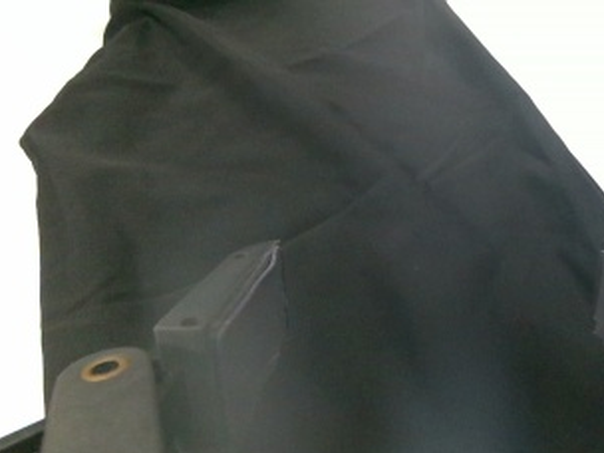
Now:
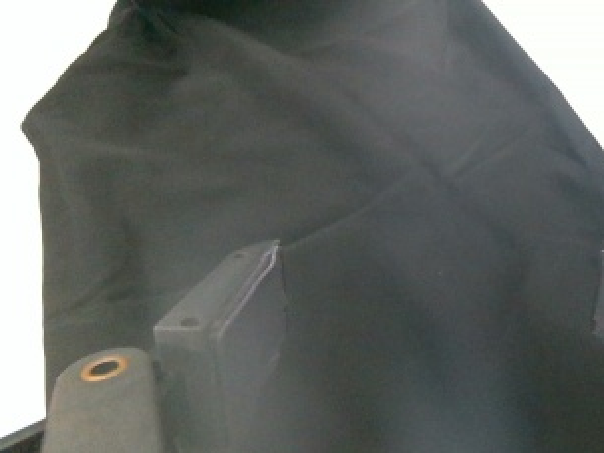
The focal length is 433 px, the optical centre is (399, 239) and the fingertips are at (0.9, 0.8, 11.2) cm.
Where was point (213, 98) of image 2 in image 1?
[204, 111]
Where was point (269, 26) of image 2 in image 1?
[256, 42]
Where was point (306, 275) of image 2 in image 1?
[291, 275]
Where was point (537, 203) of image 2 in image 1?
[508, 203]
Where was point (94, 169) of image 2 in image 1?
[90, 180]
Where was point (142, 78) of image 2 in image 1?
[136, 94]
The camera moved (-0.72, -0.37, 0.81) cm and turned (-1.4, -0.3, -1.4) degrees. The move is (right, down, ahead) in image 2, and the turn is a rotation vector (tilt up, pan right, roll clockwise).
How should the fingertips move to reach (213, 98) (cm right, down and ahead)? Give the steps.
Same point in image 1: (204, 111)
Lens distortion: small
With the camera's turn undone = (204, 111) rotated by (1.4, 0.3, 1.4) degrees = (209, 95)
Shift in x = 209 − 213 = -4 px, too small to triangulate
Estimated depth ≈ 19.9 cm
Right of the camera = (x − centre x) × depth / focal length = (213 − 399) × 19.9 / 433 = -8.5 cm
Down from the camera = (y − centre y) × depth / focal length = (98 − 239) × 19.9 / 433 = -6.5 cm
Offset = (right, down, depth) − fingertips = (-8.5, -6.5, 19.9) − (0.9, 0.8, 11.2) = (-9.4, -7.3, 8.7) cm
Would the fingertips close on that exact spot? no
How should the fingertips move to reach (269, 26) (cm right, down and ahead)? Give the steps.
Same point in image 1: (256, 42)
Lens distortion: small
With the camera's turn undone = (256, 42) rotated by (1.4, 0.3, 1.4) degrees = (262, 26)
Shift in x = 262 − 269 = -7 px, too small to triangulate
Estimated depth ≈ 22.0 cm
Right of the camera = (x − centre x) × depth / focal length = (269 − 399) × 22.0 / 433 = -6.6 cm
Down from the camera = (y − centre y) × depth / focal length = (26 − 239) × 22.0 / 433 = -10.8 cm
Offset = (right, down, depth) − fingertips = (-6.6, -10.8, 22.0) − (0.9, 0.8, 11.2) = (-7.5, -11.6, 10.8) cm
Would the fingertips close on that exact spot? no
